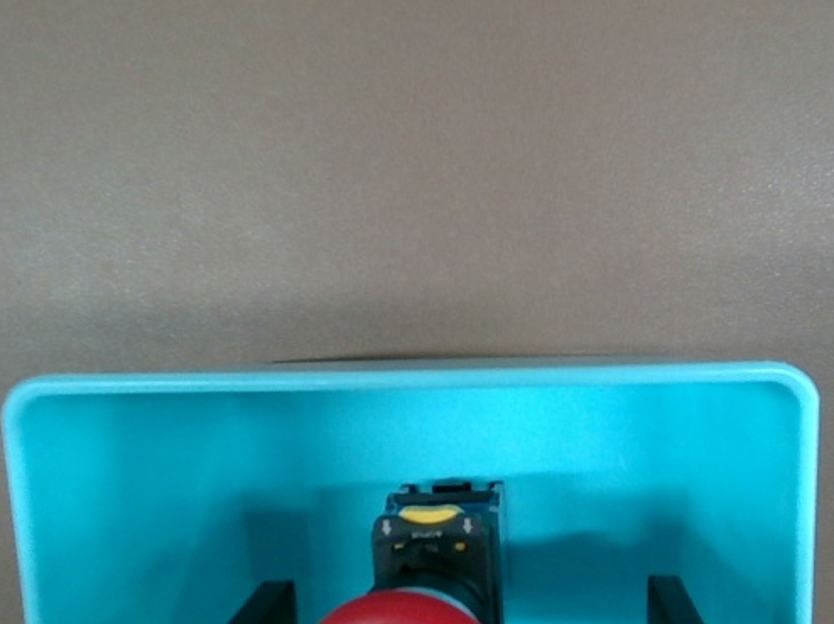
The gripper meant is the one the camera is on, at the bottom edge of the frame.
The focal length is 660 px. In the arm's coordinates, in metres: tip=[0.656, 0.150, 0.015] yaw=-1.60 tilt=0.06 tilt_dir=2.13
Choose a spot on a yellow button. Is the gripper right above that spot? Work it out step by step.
Yellow button: at (439, 513)
Going straight down, the gripper lands at: (474, 598)
Gap right in the picture ≈ -0.006 m
Gap up in the picture ≈ 0.027 m
Picture right, in the arm's axes = (cos(yaw), sin(yaw)) = (cos(-1.60), sin(-1.60)) = (-0.029, -1.000)
Picture up, in the arm's axes = (-sin(yaw), cos(yaw)) = (1.000, -0.029)
Move = gap right × picture right + gap up × picture up = -0.006 × (-0.029, -1.000) + 0.027 × (1.000, -0.029) = (0.027, 0.005) m
Target = tip + move = (0.656, 0.150) + (0.027, 0.005) = (0.683, 0.155) m
Distance to move = √(0.027² + 0.005²) = 0.027 m
Lined up (within 0.02 m)? 0.027 ≥ 0.02, so no
